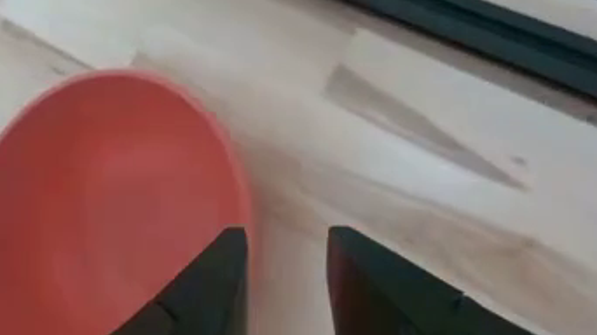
Tell me which of point (418, 250) and the red bowl at (100, 217) is more distant from the lens.
red bowl at (100, 217)
How much distance separates the camera from point (189, 51), in millimeters? A rough figure will do.
321
How far into the scene is point (543, 164), counting from the camera, in millimeters? A rough figure will do.
262
Please compare point (454, 264) and point (222, 117) and say which is nearer to the camera.
point (454, 264)
Range to point (210, 168), in millimeters? A rough figure will do.
290
From where this photo was taken, how far away is point (587, 116), in millimeters? A rough figure will do.
261
